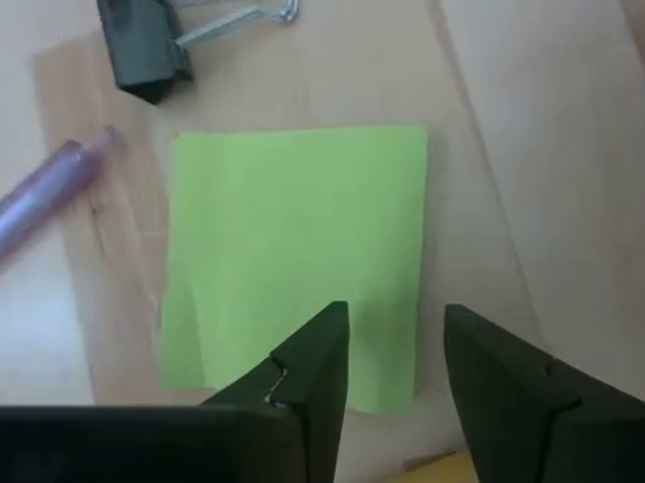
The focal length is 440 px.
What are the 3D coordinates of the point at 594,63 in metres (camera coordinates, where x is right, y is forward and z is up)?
(0.072, 0.109, 0.047)

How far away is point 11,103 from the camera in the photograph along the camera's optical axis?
156mm

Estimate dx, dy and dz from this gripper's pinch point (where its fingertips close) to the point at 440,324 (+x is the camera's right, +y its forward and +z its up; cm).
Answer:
(1.3, 0.8, -0.3)

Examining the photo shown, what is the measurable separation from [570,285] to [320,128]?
0.08 meters

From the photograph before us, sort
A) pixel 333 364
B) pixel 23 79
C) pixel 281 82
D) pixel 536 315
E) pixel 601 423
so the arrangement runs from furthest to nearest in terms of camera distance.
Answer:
pixel 23 79 → pixel 281 82 → pixel 536 315 → pixel 333 364 → pixel 601 423

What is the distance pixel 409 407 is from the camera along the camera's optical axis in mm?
117

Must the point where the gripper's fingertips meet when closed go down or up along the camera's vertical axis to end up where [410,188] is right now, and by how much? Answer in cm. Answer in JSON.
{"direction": "up", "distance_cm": 3.4}

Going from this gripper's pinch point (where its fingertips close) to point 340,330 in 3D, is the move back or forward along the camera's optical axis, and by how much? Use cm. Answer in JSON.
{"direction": "back", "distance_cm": 2.0}

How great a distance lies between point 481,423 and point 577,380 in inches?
0.87

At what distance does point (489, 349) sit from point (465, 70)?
0.260 feet

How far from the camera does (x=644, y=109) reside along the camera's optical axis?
0.346 ft

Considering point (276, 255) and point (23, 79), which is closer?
point (276, 255)

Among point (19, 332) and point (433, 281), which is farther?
point (19, 332)

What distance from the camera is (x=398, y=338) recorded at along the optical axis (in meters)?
0.12

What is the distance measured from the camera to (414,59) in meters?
0.12

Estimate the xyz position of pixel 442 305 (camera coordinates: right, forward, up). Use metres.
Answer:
(0.033, 0.116, -0.017)

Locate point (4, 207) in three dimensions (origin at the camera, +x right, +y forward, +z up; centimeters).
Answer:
(-10.5, 15.3, 1.1)

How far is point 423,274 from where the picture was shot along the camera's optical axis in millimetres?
118

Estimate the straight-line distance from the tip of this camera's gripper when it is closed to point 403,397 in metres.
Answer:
0.03

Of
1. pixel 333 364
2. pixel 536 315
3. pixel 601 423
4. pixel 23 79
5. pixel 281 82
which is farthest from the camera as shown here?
pixel 23 79

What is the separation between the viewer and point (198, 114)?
13.8cm

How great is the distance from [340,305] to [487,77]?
74 millimetres

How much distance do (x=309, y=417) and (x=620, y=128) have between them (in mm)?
106

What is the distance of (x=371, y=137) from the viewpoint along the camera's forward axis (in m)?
0.12

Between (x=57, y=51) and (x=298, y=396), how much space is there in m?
0.15

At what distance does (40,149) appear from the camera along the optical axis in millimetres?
152

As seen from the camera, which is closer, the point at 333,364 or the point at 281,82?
the point at 333,364
